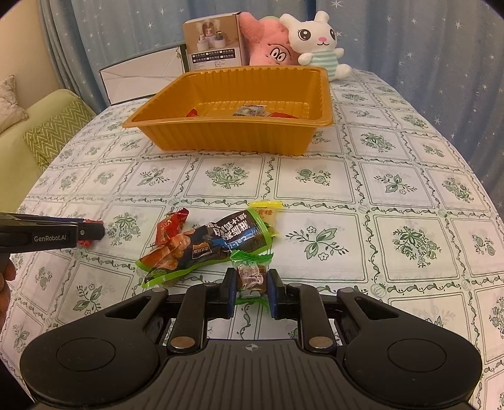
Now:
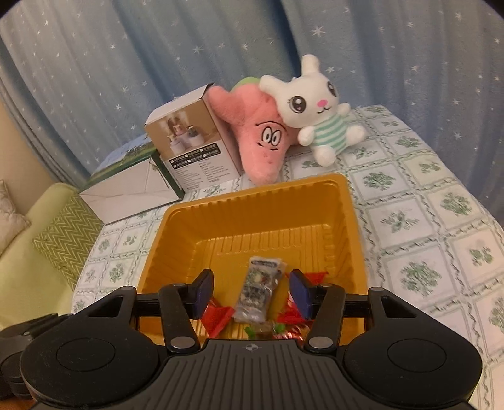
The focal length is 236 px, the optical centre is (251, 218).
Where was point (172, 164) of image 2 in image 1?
[192, 58]
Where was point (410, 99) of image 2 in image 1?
[400, 78]
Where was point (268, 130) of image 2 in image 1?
[276, 50]
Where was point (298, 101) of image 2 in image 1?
[305, 32]
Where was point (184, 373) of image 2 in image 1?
on the gripper
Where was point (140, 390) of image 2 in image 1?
on the gripper
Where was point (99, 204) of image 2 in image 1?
[115, 83]
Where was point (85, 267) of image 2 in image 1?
[82, 130]
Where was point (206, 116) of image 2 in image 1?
[234, 27]
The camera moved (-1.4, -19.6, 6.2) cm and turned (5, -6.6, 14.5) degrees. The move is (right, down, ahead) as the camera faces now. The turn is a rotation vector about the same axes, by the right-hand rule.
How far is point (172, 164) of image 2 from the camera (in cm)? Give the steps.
In image 1: (192, 58)
Lens distortion: too large to triangulate
Estimated depth ≈ 45.2 cm
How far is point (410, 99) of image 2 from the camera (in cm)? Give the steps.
In image 1: (400, 78)
Lens distortion: too large to triangulate
Estimated depth ≈ 48.4 cm
